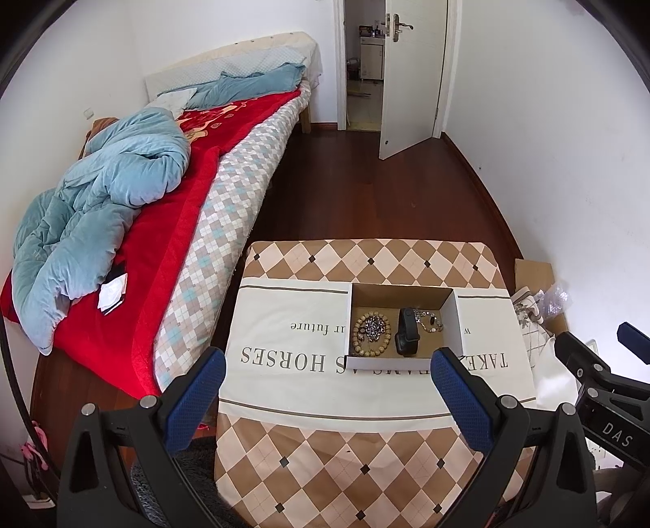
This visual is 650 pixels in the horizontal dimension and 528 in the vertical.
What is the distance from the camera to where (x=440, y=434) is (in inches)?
11.93

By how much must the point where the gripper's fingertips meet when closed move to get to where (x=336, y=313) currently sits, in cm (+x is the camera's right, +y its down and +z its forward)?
(1.8, 3.3, 30.9)

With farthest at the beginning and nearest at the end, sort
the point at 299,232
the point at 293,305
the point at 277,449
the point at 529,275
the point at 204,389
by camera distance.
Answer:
the point at 299,232
the point at 529,275
the point at 293,305
the point at 277,449
the point at 204,389

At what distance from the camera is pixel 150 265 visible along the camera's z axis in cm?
45.2

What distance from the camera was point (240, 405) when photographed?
13.61 inches

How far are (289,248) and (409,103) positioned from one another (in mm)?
1569

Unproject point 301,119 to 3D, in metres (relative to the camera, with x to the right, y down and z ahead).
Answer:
(-0.217, -1.320, 1.810)

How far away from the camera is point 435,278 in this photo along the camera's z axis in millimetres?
475

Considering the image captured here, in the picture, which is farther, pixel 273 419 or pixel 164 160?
pixel 164 160

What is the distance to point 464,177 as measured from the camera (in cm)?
149.0

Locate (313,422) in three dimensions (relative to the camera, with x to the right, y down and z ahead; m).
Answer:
(-0.020, 0.222, 0.331)

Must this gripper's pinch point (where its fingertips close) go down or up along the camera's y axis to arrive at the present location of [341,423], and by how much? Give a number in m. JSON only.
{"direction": "down", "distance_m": 0.188}

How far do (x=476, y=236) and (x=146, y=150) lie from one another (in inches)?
58.78

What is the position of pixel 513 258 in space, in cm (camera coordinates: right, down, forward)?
(98.1, -8.9, 104.3)

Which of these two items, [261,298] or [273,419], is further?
[261,298]

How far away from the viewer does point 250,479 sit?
0.272 m

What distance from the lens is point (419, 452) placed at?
0.291 metres

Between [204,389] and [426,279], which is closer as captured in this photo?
[204,389]

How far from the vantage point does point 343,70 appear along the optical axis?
57.62 inches

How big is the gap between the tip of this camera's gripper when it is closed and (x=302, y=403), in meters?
0.276

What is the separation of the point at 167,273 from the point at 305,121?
1900mm

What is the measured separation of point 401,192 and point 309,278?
111.9cm

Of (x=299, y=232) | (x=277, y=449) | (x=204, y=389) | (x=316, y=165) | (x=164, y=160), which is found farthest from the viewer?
(x=316, y=165)

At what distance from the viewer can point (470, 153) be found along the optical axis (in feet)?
4.678

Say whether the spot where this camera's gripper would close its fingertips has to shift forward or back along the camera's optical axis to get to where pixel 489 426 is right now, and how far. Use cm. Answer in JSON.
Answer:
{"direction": "back", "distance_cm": 7.6}

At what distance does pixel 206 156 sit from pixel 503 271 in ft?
4.519

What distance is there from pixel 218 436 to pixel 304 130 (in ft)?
7.179
